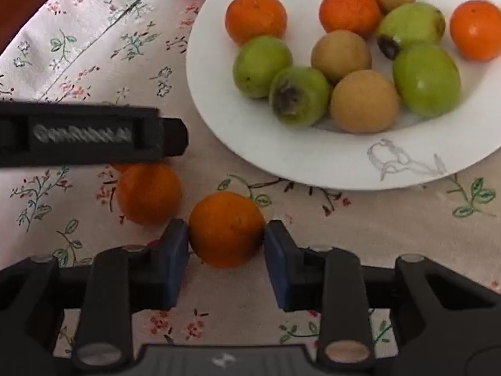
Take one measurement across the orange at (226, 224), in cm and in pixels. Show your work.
Physical size ≈ 2.7 cm
Edge pixels: (226, 190), (226, 268)
Apparent size = 268 − 190 = 78 px
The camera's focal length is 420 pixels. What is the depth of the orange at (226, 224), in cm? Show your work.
Depth = focal length × physical size / apparent size = 420 × 2.7 / 78 = 14.5 cm
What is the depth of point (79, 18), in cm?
33.9
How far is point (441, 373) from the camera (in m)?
0.048
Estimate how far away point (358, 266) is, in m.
0.086
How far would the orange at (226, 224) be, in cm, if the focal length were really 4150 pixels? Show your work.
Depth = focal length × physical size / apparent size = 4150 × 2.7 / 78 = 143.7 cm
